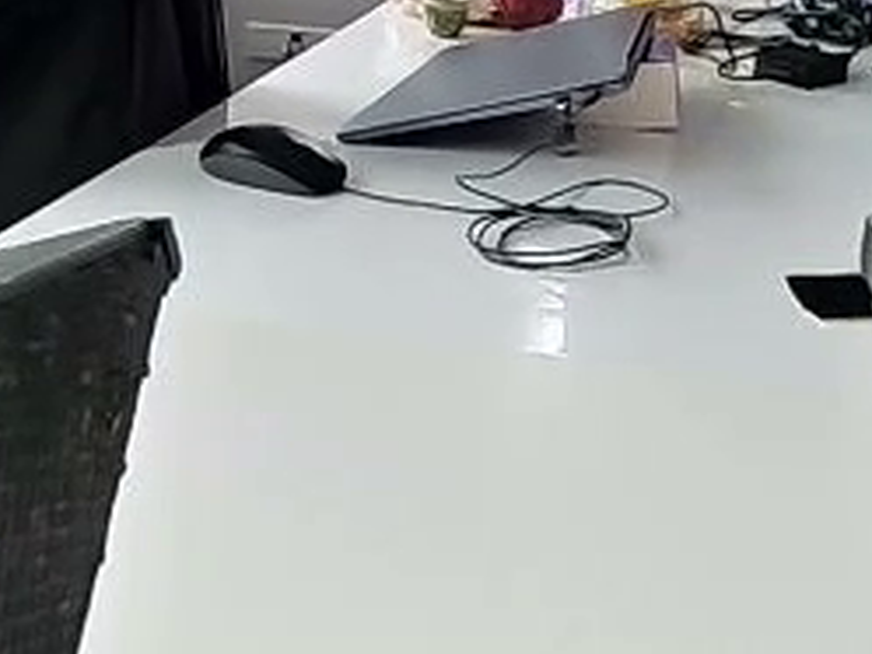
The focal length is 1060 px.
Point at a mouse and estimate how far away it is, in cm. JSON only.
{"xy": [257, 155], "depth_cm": 73.1}
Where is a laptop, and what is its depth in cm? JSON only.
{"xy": [562, 68], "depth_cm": 85.9}
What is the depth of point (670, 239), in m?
0.690
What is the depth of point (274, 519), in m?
0.401
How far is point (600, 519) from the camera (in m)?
0.413
